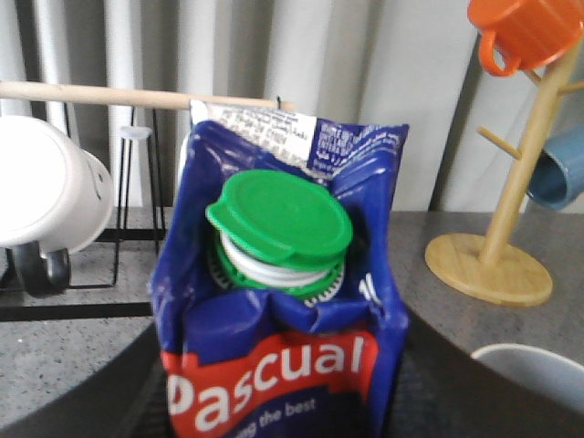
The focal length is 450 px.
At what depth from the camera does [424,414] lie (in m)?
0.074

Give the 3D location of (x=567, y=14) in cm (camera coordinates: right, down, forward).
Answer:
(21.3, -14.3, 34.8)

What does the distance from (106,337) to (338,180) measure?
312mm

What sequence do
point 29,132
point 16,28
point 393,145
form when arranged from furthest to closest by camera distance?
point 16,28, point 29,132, point 393,145

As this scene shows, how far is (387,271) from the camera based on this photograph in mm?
85

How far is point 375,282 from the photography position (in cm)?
8.6

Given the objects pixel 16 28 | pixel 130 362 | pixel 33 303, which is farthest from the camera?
pixel 16 28

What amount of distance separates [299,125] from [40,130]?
0.827 feet

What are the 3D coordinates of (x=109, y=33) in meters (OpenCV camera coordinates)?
(-0.189, -0.172, 0.469)

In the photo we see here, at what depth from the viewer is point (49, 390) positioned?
302 mm

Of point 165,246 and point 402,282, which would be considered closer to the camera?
point 165,246

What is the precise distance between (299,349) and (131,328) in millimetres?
317

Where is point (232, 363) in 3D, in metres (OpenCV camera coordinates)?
(-0.010, 0.028, 0.077)

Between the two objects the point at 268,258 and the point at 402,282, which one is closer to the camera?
the point at 268,258

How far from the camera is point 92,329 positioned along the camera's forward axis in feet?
1.170

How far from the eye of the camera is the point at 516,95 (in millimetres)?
572

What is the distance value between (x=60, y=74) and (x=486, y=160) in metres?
0.534

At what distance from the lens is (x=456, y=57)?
0.524 m

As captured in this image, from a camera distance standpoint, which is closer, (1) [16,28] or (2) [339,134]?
(2) [339,134]

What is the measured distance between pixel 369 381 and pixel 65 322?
1.117 feet

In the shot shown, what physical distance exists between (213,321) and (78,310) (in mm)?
342

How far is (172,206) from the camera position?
0.564 meters

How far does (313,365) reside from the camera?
0.086 m
